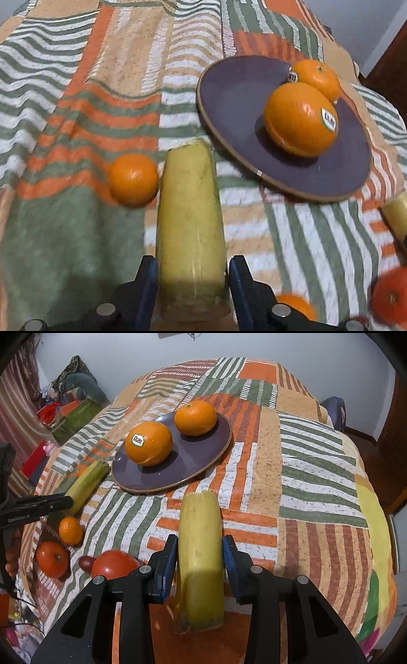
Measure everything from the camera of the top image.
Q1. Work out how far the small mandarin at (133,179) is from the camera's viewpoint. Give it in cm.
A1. 15.0 centimetres.

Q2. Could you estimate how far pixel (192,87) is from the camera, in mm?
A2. 228 millimetres.

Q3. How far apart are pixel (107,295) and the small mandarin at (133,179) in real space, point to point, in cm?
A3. 7.2 centimetres.

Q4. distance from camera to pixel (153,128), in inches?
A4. 8.0 inches.

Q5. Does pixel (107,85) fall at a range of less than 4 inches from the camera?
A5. No.

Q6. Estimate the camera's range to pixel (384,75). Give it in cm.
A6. 162.3 centimetres.

